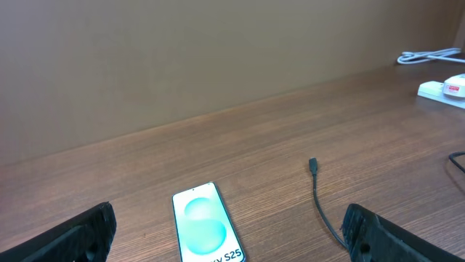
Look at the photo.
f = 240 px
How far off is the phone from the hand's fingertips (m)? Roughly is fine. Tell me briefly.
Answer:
The phone lies roughly 0.22 m from the fingertips.
